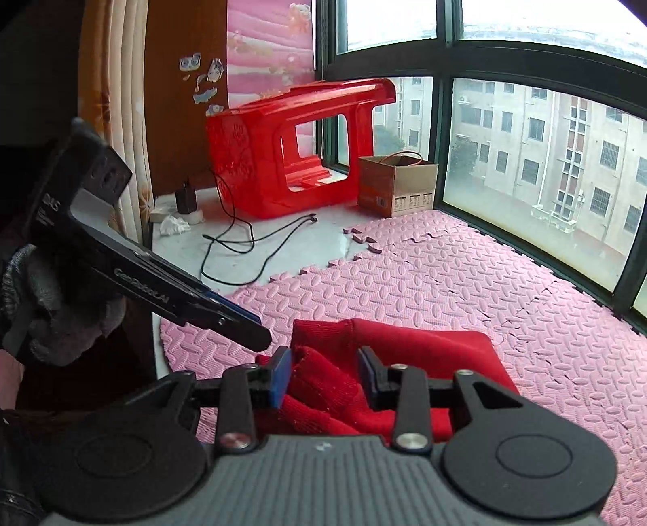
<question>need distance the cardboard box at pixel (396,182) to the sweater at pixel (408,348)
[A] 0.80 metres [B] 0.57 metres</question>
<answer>[B]</answer>
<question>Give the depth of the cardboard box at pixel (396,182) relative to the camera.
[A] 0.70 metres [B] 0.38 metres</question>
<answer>[A]</answer>
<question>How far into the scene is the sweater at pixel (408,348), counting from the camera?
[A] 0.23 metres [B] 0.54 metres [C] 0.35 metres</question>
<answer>[A]</answer>
